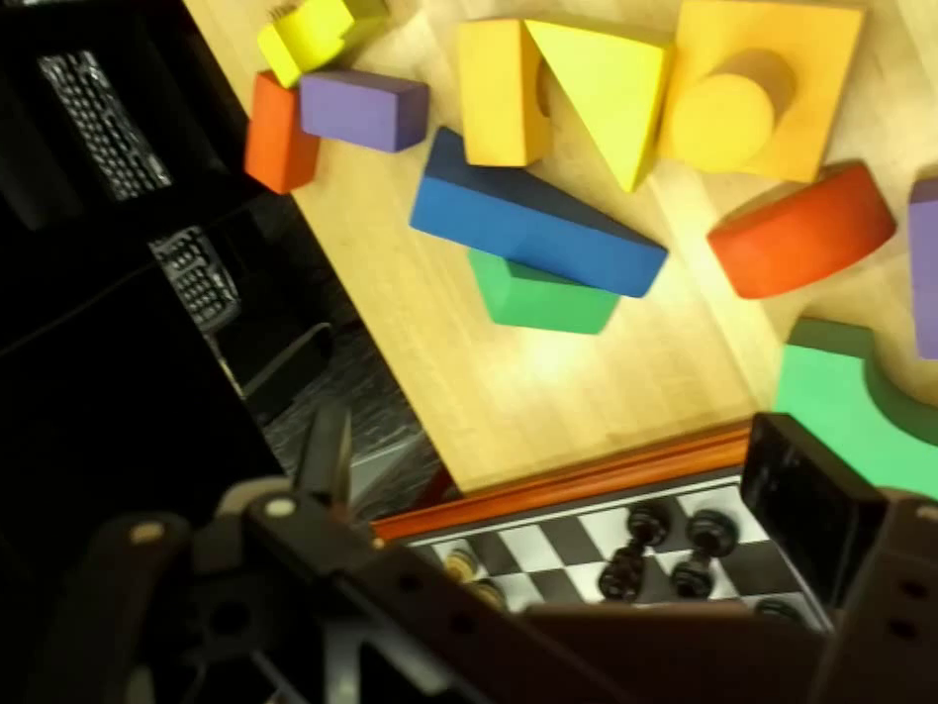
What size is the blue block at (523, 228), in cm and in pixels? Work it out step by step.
Physical size ~ 15.0 cm
Edge pixels: (424, 174), (643, 294)
Apparent size = sqrt((643 - 424)**2 + (294 - 174)**2) = 250 px
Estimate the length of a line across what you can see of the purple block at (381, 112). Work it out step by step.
Physical size ~ 8.4 cm
Edge pixels: (300, 98), (426, 121)
Apparent size = sqrt((426 - 300)**2 + (121 - 98)**2) = 128 px
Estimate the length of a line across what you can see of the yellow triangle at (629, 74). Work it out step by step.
Physical size ~ 5.2 cm
Edge pixels: (575, 107), (670, 50)
Apparent size = sqrt((670 - 575)**2 + (107 - 50)**2) = 111 px
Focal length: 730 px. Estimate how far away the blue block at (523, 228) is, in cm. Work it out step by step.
Distance from the camera = focal length * physical size / apparent size = 730 * 15.0 / 250 = 43.8 cm
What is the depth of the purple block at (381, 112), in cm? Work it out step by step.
Distance from the camera = focal length * physical size / apparent size = 730 * 8.4 / 128 = 47.9 cm
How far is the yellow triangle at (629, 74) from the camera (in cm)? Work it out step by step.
Distance from the camera = focal length * physical size / apparent size = 730 * 5.2 / 111 = 34.2 cm
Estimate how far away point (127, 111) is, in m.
1.045
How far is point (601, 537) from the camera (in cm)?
52.8
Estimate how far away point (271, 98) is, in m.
0.490
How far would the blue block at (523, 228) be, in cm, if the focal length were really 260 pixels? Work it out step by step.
Distance from the camera = focal length * physical size / apparent size = 260 * 15.0 / 250 = 15.6 cm
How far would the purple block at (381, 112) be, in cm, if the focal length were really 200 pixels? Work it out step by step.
Distance from the camera = focal length * physical size / apparent size = 200 * 8.4 / 128 = 13.1 cm
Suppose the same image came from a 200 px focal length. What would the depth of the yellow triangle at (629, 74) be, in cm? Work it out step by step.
Distance from the camera = focal length * physical size / apparent size = 200 * 5.2 / 111 = 9.4 cm
